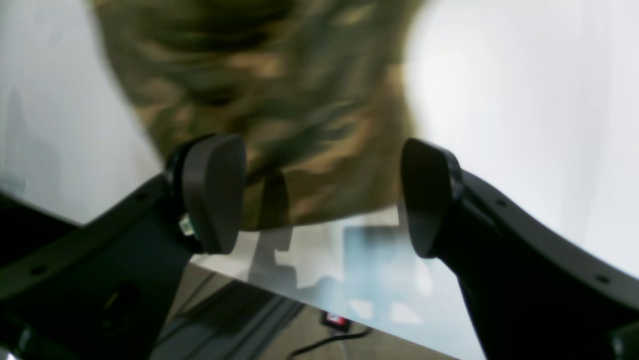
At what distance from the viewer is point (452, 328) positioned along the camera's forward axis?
0.14 meters

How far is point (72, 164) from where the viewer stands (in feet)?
0.74

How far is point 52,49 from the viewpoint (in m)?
0.22

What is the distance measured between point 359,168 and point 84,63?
0.754 ft

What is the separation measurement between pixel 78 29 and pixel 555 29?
12.02 inches

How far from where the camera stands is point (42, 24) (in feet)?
0.72

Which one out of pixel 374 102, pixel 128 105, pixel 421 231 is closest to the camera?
pixel 421 231

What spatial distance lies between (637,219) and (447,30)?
4.64 inches

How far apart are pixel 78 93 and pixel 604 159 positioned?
0.33m

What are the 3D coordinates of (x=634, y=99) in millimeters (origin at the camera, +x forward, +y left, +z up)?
(112, -132, 34)

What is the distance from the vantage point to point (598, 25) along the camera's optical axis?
11.4 centimetres

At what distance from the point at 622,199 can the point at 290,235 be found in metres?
0.16

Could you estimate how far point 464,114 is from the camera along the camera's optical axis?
0.13 meters

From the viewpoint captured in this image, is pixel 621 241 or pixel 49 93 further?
pixel 49 93

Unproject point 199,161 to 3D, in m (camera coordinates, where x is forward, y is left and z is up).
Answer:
(0.071, 0.031, 0.005)

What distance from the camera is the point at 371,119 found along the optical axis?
0.12 metres

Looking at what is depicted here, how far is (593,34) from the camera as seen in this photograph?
11.5cm

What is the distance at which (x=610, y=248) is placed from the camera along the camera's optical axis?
0.12m

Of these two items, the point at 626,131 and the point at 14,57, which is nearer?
the point at 626,131

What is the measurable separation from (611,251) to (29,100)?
1.356ft

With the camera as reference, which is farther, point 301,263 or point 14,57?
point 14,57

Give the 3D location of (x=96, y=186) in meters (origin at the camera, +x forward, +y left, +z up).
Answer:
(0.218, 0.180, -0.005)

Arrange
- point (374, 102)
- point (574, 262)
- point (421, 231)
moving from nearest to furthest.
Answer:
point (574, 262) → point (421, 231) → point (374, 102)
